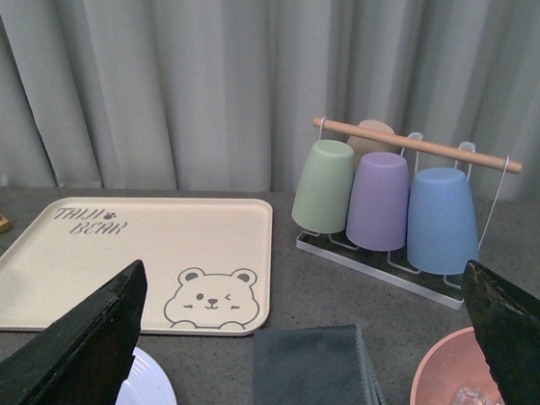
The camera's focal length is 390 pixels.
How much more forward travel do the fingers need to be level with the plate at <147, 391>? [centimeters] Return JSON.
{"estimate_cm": 13.1}
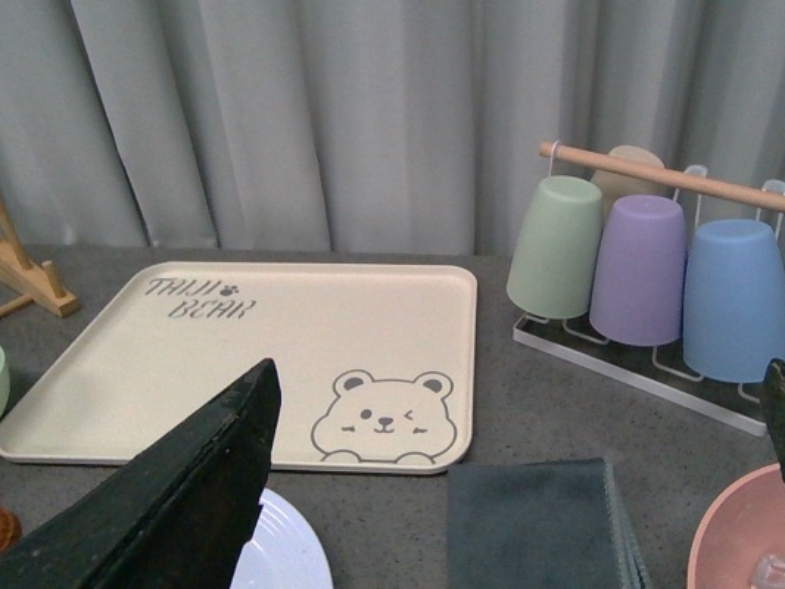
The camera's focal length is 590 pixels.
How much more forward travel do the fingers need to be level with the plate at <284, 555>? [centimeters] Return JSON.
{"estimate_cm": 13.4}
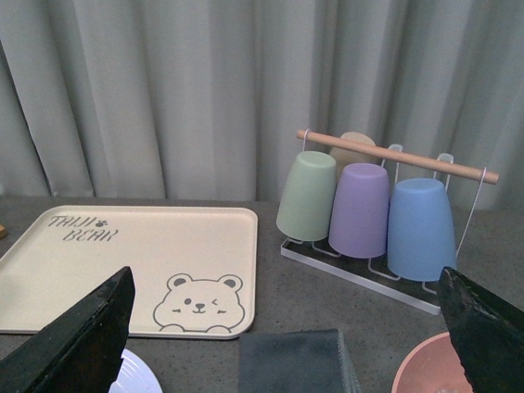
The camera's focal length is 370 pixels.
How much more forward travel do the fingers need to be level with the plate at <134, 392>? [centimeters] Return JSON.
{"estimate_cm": 13.2}
